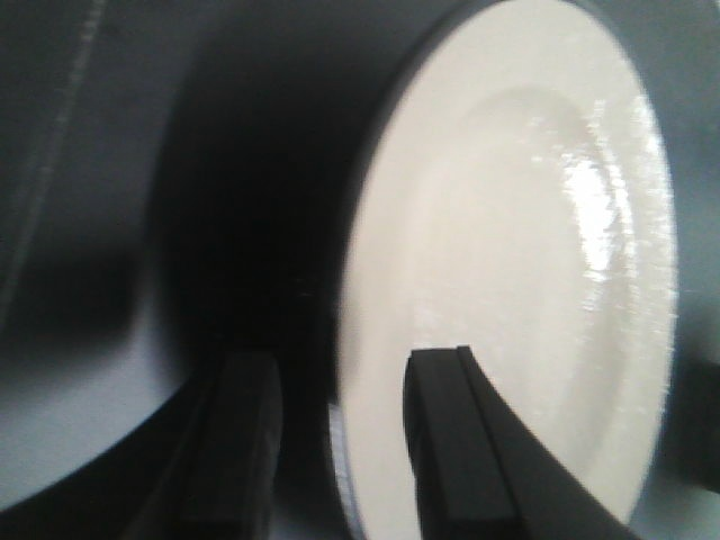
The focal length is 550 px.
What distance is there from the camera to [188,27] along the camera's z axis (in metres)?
0.131

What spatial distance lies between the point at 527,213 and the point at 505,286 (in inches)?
1.20

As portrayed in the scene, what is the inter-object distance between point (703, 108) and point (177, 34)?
405 millimetres

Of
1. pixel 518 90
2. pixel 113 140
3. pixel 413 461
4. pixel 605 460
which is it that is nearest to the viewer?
pixel 413 461

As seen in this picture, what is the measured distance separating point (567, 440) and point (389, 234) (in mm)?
132

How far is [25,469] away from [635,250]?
239 mm

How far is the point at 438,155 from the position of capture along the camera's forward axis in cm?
17.9

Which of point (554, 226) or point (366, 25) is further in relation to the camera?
point (554, 226)

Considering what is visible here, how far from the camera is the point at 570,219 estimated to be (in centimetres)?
23.3

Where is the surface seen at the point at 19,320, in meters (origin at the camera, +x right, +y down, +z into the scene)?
(-0.065, 0.015, 0.111)

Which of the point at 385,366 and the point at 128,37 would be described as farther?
the point at 385,366

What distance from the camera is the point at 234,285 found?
14.3 centimetres

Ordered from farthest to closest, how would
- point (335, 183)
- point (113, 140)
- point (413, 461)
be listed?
point (335, 183) → point (113, 140) → point (413, 461)

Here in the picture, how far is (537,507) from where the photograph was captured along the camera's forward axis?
0.214ft

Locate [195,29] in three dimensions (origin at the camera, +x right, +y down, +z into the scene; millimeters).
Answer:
(-36, -51, 132)

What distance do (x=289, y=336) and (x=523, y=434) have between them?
8.3cm

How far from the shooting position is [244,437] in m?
0.078

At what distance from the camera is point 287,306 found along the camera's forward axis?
153 millimetres

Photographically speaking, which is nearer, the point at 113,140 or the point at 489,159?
the point at 113,140

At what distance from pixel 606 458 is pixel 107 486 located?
0.242 metres

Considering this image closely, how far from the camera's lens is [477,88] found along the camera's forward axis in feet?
0.572

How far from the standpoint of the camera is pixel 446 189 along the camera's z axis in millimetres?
183

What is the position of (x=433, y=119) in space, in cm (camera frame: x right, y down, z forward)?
(2.5, -3.7, 16.2)
